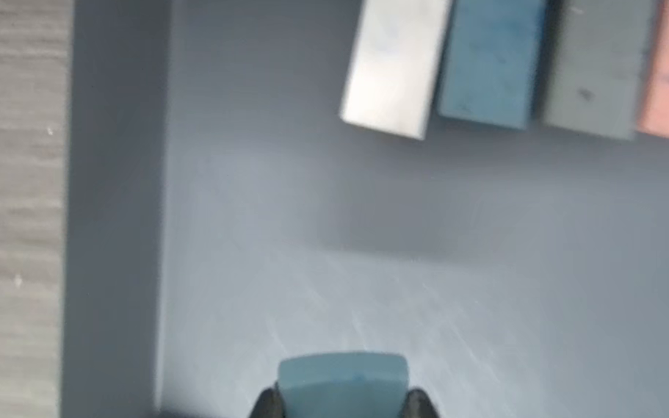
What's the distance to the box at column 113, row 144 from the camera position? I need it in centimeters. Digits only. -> 14.5
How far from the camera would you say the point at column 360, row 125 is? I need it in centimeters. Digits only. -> 15.7
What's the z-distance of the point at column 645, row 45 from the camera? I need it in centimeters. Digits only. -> 13.2
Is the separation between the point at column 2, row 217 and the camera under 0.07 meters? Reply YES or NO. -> NO.
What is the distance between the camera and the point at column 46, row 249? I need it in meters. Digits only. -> 0.183
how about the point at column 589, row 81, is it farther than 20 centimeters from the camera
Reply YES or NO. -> NO.
